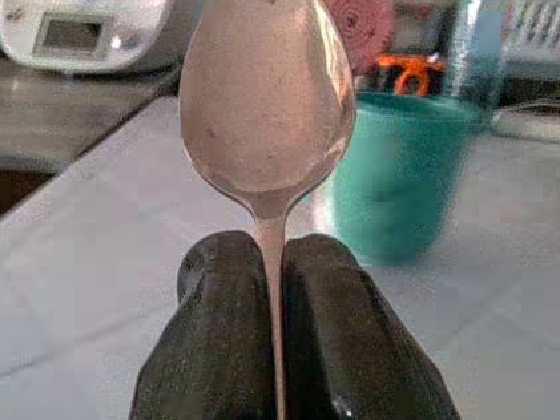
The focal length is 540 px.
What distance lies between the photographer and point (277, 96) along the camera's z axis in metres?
0.125

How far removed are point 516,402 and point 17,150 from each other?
45.5 centimetres

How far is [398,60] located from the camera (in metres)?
0.700

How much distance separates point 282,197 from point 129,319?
0.162 m

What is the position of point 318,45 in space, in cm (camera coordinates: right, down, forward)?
(0.8, -3.7, 12.7)

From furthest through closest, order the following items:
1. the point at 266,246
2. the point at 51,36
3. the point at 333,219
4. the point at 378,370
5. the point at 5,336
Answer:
the point at 51,36 > the point at 333,219 > the point at 5,336 > the point at 266,246 > the point at 378,370

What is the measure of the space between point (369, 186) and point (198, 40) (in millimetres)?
184

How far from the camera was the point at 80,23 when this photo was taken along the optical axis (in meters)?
0.847

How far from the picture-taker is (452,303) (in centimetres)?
31.3

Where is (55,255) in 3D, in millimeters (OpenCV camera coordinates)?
(-133, 27, 305)

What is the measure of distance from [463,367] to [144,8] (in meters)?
0.775

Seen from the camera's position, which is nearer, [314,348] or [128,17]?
[314,348]

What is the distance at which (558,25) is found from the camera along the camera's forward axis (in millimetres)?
772

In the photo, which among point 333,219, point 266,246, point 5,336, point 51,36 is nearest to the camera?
point 266,246

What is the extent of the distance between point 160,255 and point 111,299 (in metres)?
0.056

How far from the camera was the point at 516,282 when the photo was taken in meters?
0.347

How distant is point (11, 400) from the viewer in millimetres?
193

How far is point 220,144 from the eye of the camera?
0.404 ft

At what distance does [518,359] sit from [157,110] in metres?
0.542

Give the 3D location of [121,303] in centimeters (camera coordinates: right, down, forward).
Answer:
(-8.1, 4.8, 26.6)

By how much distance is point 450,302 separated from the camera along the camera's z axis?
31.4cm

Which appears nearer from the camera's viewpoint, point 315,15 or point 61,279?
point 315,15

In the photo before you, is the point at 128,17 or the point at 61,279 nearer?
the point at 61,279
